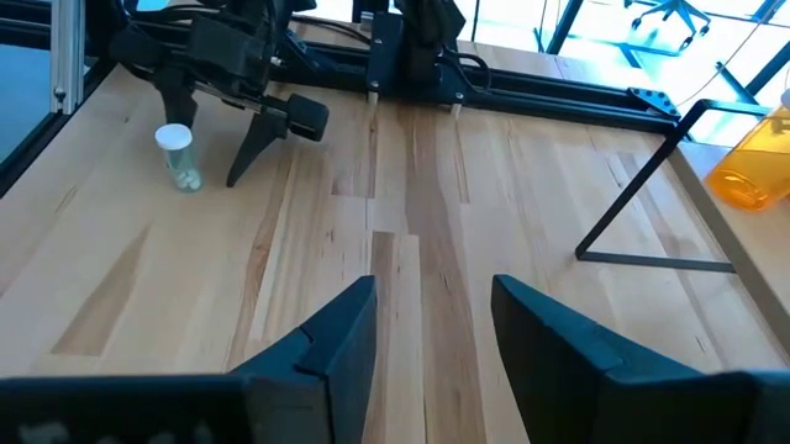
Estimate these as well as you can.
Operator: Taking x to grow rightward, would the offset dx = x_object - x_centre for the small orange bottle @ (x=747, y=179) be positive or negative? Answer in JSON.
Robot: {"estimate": "positive"}
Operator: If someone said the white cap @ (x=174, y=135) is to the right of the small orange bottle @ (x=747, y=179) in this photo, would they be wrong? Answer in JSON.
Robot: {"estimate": "yes"}
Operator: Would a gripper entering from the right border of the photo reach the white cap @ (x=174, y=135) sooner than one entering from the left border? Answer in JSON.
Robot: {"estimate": "no"}
